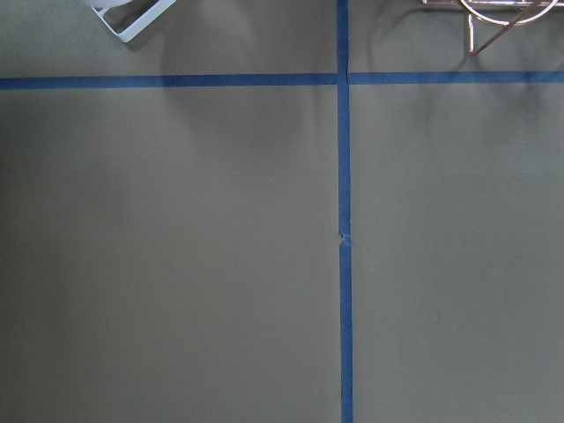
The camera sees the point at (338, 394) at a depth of 34 cm.
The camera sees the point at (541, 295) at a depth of 34 cm.
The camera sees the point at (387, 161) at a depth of 34 cm.
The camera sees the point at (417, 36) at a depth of 34 cm.
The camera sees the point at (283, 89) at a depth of 34 cm.
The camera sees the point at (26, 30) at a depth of 34 cm.
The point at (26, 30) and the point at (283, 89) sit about 22 cm from each other.
